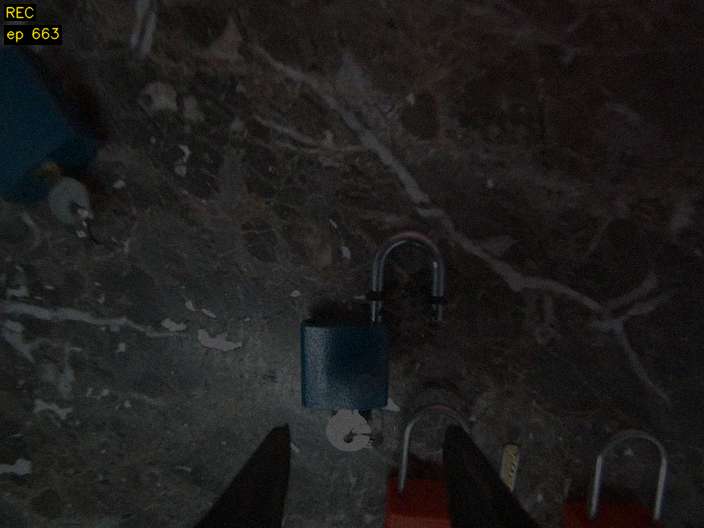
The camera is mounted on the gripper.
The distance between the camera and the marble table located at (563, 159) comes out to 120 mm.
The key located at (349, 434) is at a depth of 132 mm.
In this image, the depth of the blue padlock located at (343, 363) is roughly 122 mm.
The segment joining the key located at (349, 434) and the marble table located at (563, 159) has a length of 143 mm.
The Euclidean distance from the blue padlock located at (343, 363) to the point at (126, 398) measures 113 mm.
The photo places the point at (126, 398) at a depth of 149 mm.
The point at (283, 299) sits 137 mm from the camera.
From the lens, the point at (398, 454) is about 139 mm away.
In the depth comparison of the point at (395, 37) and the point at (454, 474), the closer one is the point at (454, 474).
